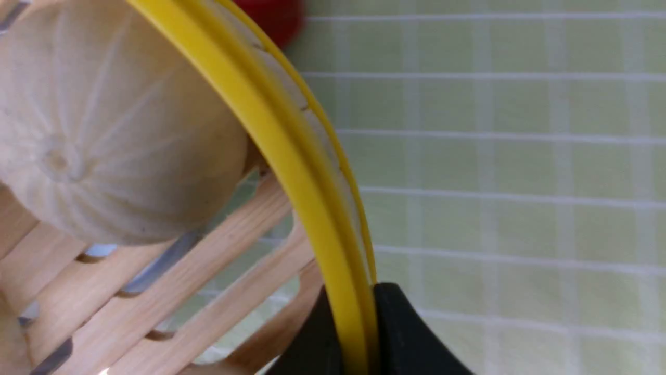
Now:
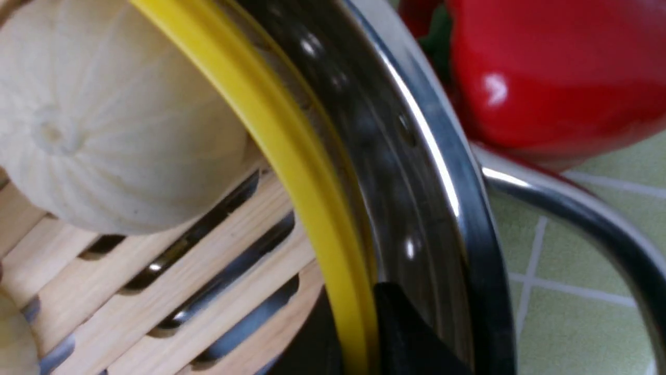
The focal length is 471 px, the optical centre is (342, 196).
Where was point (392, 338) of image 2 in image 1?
on the gripper
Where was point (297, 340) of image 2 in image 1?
on the gripper
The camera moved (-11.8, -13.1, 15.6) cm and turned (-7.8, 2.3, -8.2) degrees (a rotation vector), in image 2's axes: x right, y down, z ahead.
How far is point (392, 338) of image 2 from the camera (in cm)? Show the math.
In image 1: it moves with the camera, so can't triangulate
Depth by eye ≈ 8.9 cm
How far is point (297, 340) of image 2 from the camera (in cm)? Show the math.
In image 1: it moves with the camera, so can't triangulate
Depth by eye ≈ 8.8 cm
